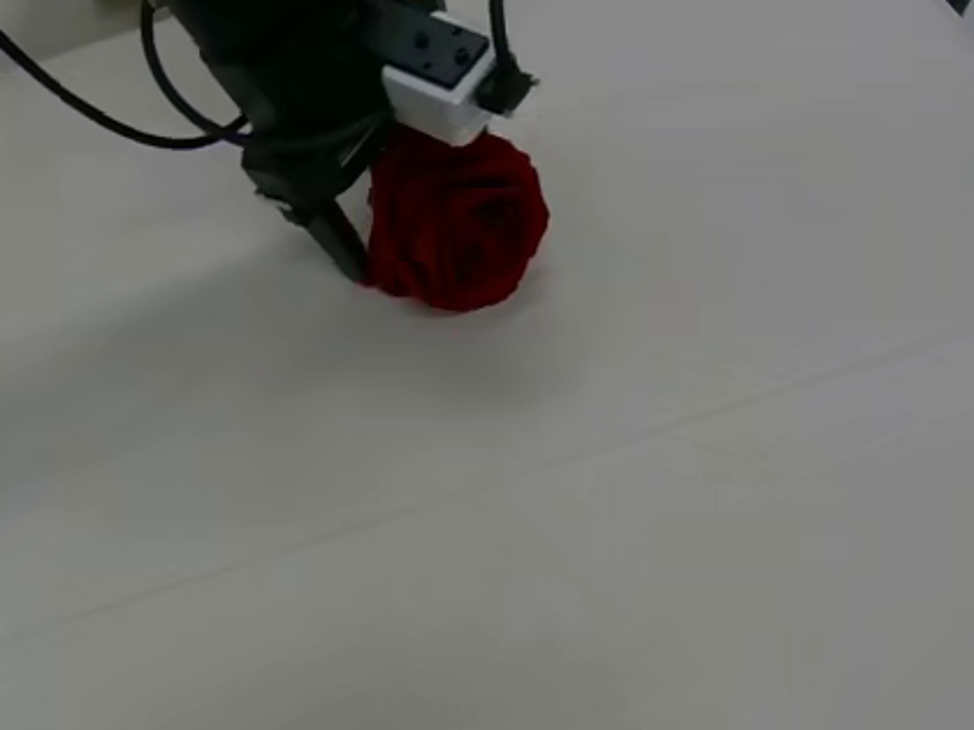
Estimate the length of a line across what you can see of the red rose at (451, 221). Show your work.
Real size ≈ 8.1 cm
Edge pixels: (373, 215), (544, 229)
Apparent size = √((544 − 373)² + (229 − 215)²) = 172 px
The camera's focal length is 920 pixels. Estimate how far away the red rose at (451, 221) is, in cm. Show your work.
Distance = focal length × real size / apparent size = 920 × 8.1 / 172 = 43.3 cm
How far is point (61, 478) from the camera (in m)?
0.445
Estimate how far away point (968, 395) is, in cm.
38.7
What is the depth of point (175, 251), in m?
0.506
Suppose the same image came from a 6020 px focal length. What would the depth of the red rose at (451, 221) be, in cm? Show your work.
Distance = focal length × real size / apparent size = 6020 × 8.1 / 172 = 283.5 cm
